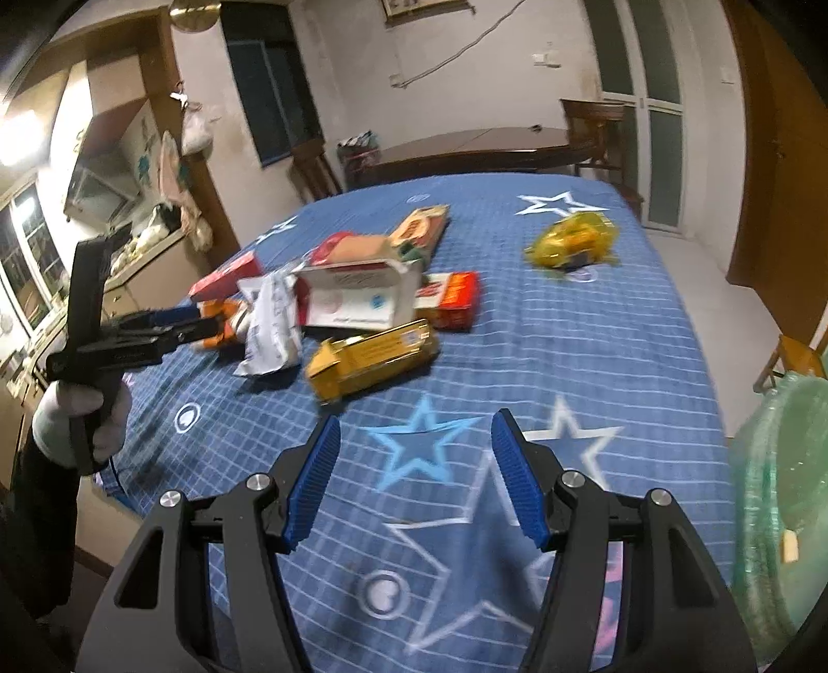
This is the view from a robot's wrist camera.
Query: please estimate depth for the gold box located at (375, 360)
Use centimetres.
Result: 22.0 cm or so.
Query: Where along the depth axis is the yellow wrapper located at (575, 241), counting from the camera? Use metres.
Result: About 0.281 m from the camera.
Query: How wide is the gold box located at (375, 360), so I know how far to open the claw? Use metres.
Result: It's about 0.037 m across.
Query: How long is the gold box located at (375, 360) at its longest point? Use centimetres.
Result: About 9.6 cm.
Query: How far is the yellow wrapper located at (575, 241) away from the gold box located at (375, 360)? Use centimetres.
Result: Looks like 22.8 cm.
